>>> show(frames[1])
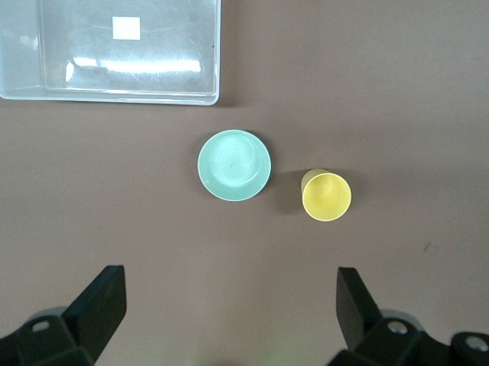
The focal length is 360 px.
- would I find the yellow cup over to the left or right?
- right
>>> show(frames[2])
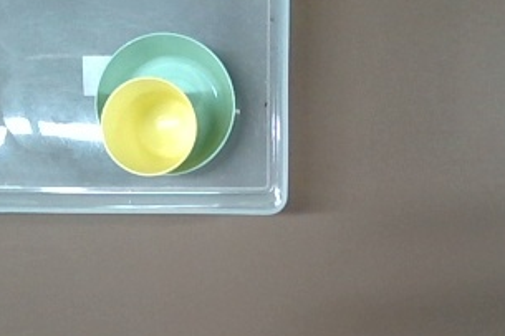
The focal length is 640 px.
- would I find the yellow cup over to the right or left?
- left
